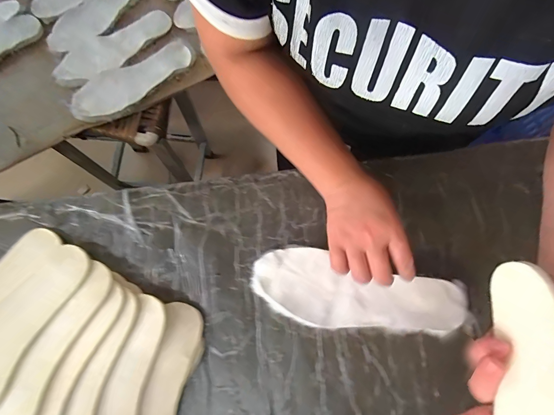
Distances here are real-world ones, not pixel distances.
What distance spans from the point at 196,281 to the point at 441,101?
34.2 centimetres

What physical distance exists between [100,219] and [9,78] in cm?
51.1

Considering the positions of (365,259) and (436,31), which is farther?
(365,259)

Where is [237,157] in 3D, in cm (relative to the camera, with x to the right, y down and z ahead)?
(-15.8, -20.0, 127.0)

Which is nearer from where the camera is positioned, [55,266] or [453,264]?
[55,266]

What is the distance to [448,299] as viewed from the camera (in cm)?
39.6

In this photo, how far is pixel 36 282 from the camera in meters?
0.385

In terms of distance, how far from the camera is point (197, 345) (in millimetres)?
384

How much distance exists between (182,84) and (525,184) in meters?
0.657

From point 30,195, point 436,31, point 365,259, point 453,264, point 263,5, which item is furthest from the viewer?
point 30,195

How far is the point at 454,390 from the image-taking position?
0.398 metres

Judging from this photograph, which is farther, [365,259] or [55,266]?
[55,266]

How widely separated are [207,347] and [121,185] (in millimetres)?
911

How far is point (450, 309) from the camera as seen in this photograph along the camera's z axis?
1.293 ft

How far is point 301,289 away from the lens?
0.399 meters

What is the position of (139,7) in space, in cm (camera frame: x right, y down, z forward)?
(-31.0, -45.1, 71.5)

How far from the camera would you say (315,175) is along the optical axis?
0.380 m

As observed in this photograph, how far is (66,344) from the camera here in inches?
14.21

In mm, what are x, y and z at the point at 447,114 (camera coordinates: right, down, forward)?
(147, -80, 274)

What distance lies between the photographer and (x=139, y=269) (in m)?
0.413

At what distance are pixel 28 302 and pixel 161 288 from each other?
0.149 meters

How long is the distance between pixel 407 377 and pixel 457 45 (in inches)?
14.70

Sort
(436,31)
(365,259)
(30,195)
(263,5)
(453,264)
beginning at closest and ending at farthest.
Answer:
(436,31) → (263,5) → (365,259) → (453,264) → (30,195)
